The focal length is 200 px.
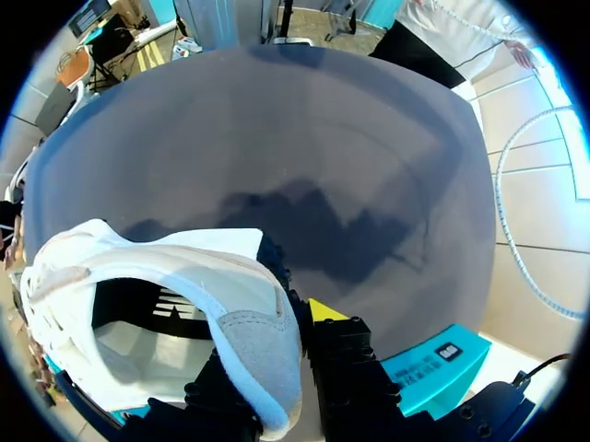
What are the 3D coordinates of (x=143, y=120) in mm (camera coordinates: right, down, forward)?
(-261, -184, 225)

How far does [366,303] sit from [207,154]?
1.091 feet

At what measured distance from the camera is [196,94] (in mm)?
239

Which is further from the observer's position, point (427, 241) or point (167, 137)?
point (427, 241)

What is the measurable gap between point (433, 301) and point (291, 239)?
12.95 inches

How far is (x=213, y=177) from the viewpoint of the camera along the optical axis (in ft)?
0.81

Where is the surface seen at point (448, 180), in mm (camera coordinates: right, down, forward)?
(328, -95, 308)

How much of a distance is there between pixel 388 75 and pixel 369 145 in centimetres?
21.0

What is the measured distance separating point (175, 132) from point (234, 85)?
0.12 meters

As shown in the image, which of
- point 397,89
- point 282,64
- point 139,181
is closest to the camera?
point 139,181

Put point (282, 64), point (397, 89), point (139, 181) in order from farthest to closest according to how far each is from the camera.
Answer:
1. point (397, 89)
2. point (282, 64)
3. point (139, 181)

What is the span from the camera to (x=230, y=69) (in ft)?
0.80

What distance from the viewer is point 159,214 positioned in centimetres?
23.7

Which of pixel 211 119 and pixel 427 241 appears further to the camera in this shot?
pixel 427 241

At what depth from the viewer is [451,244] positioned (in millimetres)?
311

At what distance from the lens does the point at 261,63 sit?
0.827 feet

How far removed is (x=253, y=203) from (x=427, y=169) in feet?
1.06

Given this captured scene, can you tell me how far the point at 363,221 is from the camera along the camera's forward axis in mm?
279

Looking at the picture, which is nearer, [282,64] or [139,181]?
[139,181]

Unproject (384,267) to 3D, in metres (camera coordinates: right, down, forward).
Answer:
(0.147, 0.068, 0.286)

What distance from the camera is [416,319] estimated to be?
0.30m

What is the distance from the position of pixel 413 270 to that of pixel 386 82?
0.38 m

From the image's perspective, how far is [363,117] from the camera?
0.28m
